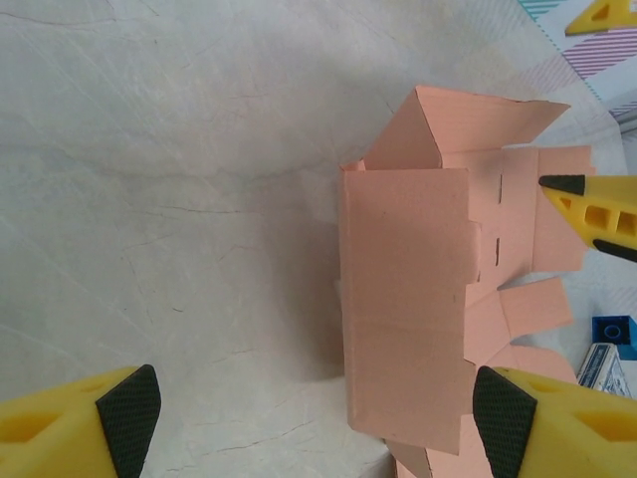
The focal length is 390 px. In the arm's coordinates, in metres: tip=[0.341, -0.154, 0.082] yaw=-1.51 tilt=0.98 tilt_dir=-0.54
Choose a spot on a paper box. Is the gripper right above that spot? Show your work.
Paper box: pixel (448, 218)
Going straight down, the gripper lands at: (198, 380)
Error right in the image ≈ 0.045 m
Error up in the image ≈ 0.049 m
Image right, in the arm's axes = (cos(yaw), sin(yaw)) = (cos(-1.51), sin(-1.51)) = (0.061, -0.998)
Image up, in the arm's axes = (-sin(yaw), cos(yaw)) = (0.998, 0.061)
Move = error right × image right + error up × image up = 0.045 × (0.061, -0.998) + 0.049 × (0.998, 0.061) = (0.052, -0.042) m
Target = tip + move = (0.341, -0.154) + (0.052, -0.042) = (0.393, -0.196) m
Length of the move = √(0.052² + (-0.042)²) = 0.067 m
Lined up (within 0.02 m)? 0.067 ≥ 0.02, so no
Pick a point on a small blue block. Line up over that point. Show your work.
Small blue block: pixel (611, 329)
Going straight down, the gripper lands at: (198, 380)
Error right in the image ≈ 0.419 m
Error up in the image ≈ 0.033 m
Image right, in the arm's axes = (cos(yaw), sin(yaw)) = (cos(-1.51), sin(-1.51)) = (0.061, -0.998)
Image up, in the arm's axes = (-sin(yaw), cos(yaw)) = (0.998, 0.061)
Move = error right × image right + error up × image up = 0.419 × (0.061, -0.998) + 0.033 × (0.998, 0.061) = (0.058, -0.416) m
Target = tip + move = (0.341, -0.154) + (0.058, -0.416) = (0.399, -0.570) m
Length of the move = √(0.058² + (-0.416)²) = 0.420 m
Lined up already (within 0.02 m)? 0.420 ≥ 0.02, so no
